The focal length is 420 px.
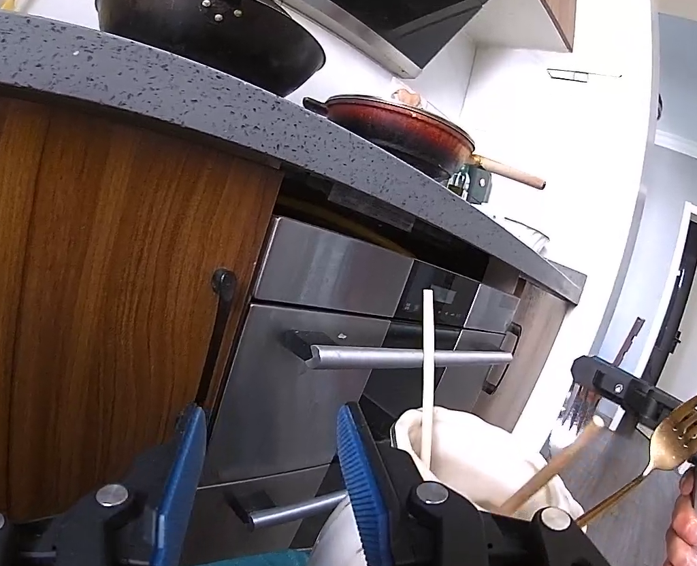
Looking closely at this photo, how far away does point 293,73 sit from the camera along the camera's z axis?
554mm

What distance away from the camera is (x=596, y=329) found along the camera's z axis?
1026mm

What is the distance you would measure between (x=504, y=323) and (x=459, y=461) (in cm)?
63.3

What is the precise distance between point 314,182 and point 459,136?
51.4 centimetres

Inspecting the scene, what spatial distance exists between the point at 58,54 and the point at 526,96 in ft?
4.57

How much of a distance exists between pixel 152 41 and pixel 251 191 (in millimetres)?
299

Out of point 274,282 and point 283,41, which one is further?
point 283,41

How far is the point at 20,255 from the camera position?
0.20m

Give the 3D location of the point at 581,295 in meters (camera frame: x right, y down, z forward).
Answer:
(0.671, 0.022, 1.064)

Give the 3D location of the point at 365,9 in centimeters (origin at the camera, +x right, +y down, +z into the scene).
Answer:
(7.4, -67.6, 88.4)

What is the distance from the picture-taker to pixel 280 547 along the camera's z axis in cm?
52.3

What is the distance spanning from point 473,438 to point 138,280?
0.24 meters

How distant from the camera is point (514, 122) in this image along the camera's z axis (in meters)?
1.25

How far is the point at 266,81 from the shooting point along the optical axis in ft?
1.75

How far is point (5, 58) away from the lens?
0.468 feet

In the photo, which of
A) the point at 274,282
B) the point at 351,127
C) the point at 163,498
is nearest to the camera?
the point at 163,498

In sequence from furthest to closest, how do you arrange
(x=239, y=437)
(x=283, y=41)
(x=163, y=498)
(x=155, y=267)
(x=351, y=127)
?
(x=351, y=127)
(x=283, y=41)
(x=239, y=437)
(x=155, y=267)
(x=163, y=498)

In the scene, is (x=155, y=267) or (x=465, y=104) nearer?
(x=155, y=267)

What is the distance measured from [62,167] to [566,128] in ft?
4.34

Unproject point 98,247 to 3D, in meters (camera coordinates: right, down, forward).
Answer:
(-0.164, -0.027, 0.242)

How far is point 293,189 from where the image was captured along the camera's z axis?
0.37 meters

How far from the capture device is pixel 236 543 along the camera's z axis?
0.45 metres
